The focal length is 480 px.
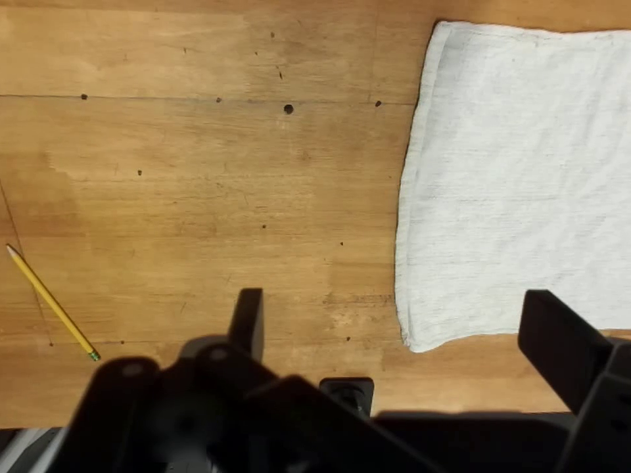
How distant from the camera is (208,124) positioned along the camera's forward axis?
48.5cm

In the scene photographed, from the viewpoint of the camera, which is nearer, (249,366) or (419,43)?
(249,366)

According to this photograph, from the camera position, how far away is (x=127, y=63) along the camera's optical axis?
1.477 ft

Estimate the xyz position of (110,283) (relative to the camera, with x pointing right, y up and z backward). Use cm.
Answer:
(-24.2, -5.5, -56.2)

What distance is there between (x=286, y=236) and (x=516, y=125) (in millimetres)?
275

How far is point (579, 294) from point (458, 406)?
0.762ft

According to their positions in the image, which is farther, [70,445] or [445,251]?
[445,251]

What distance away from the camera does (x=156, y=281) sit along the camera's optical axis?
0.566 meters

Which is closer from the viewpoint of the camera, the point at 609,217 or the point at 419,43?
the point at 419,43

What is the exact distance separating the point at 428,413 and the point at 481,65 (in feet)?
1.596

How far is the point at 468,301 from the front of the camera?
61.8 centimetres

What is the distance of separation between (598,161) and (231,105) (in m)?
0.405

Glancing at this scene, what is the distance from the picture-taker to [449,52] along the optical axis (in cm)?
47.1

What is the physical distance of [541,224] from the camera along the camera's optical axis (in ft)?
1.886

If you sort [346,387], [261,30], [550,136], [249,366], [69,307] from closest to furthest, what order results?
[249,366] → [261,30] → [550,136] → [69,307] → [346,387]

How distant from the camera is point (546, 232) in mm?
581

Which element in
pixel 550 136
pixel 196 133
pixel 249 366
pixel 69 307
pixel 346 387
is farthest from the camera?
pixel 346 387

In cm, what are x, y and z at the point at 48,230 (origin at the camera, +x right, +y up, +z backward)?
(-29.3, 0.6, -52.4)

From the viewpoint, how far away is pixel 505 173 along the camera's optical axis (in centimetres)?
53.9

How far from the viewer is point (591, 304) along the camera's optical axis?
0.639m

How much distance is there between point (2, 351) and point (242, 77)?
18.04 inches

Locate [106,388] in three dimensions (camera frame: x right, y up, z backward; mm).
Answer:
(-43, -32, -99)

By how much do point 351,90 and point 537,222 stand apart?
0.899 feet
